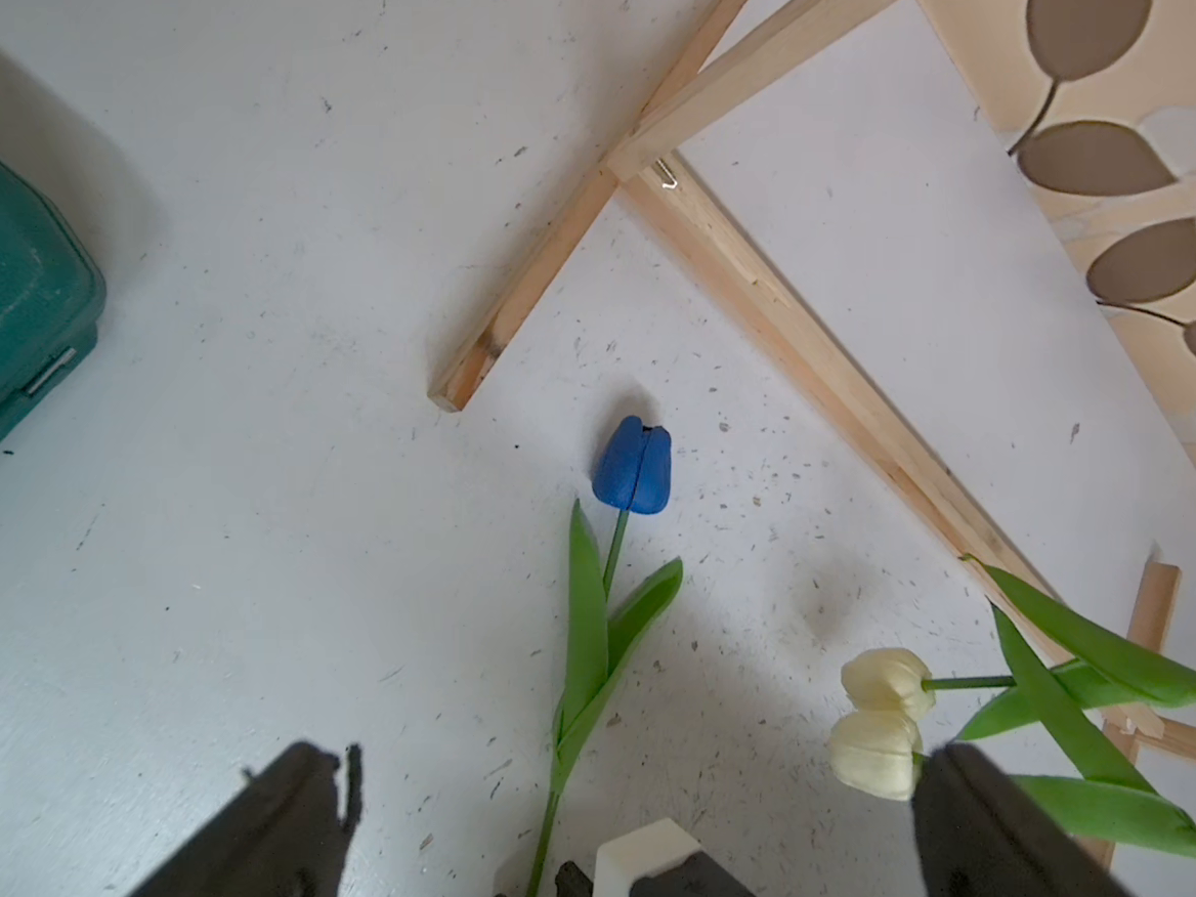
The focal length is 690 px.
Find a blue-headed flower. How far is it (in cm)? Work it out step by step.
Pixel: (632, 468)
Edge pixels: (621, 511), (655, 426)
Size in the image = √((655 - 621)² + (511 - 426)²) = 92 px
Physical size ≈ 4.0 cm
Distance = focal length · physical size / size in the image = 690 · 4.0 / 92 = 30.0 cm
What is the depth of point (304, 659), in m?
0.265
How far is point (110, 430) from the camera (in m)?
0.236
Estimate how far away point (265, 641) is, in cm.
25.8
